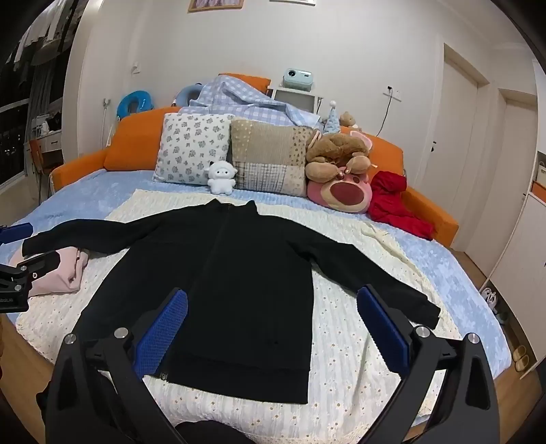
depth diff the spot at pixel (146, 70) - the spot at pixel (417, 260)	0.473 m
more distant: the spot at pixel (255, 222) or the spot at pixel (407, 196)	the spot at pixel (407, 196)
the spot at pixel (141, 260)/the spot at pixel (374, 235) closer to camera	the spot at pixel (141, 260)
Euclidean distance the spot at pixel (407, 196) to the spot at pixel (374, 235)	0.575 m
